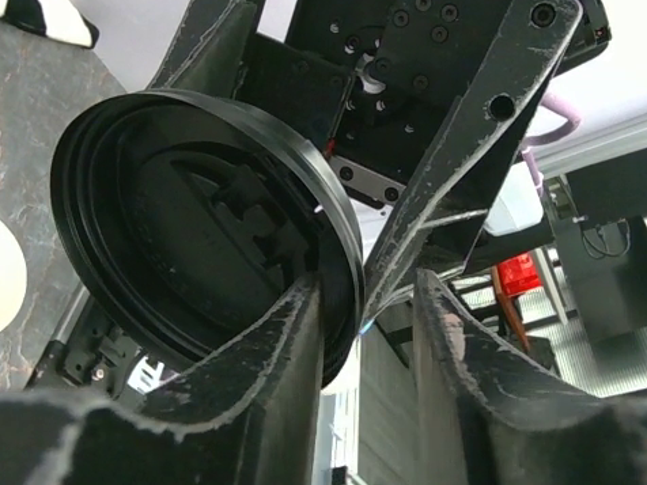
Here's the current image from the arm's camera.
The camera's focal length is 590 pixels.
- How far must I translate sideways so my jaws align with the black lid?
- For the black lid: 0.044 m left.
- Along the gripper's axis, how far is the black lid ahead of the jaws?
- Approximately 0.018 m.
